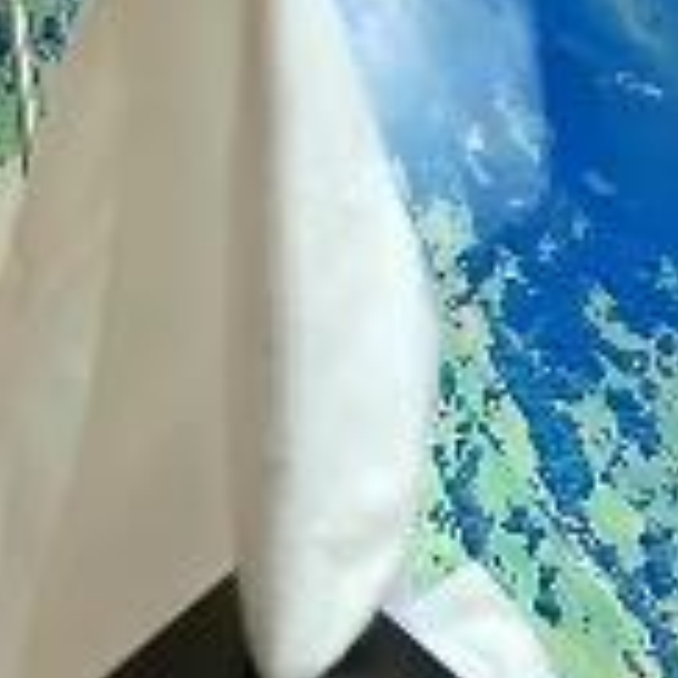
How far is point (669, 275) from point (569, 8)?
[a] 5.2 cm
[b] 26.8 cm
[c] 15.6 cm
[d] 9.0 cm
[c] 15.6 cm
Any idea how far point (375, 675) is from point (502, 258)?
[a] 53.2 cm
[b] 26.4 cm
[a] 53.2 cm
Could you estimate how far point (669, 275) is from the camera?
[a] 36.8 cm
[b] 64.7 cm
[b] 64.7 cm
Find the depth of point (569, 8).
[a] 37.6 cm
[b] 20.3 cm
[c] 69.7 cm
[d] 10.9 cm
[c] 69.7 cm
